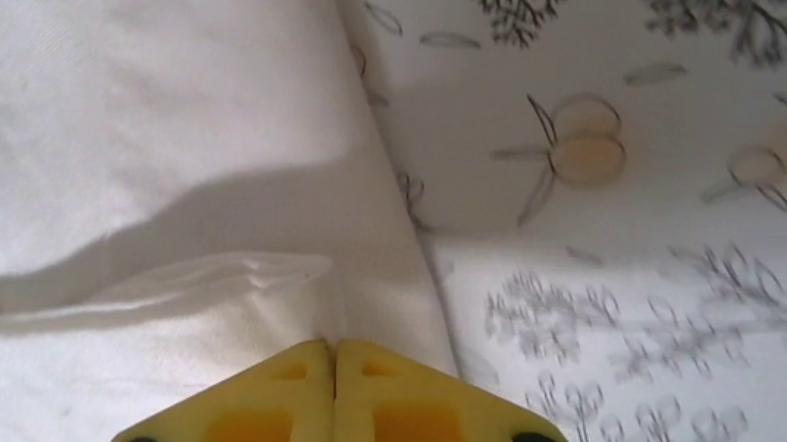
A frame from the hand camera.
The planar move that aligns the end effector with the cream cloth at (74, 19) is 0.054 m left and 0.046 m up.
The cream cloth at (74, 19) is at a depth of 0.120 m.
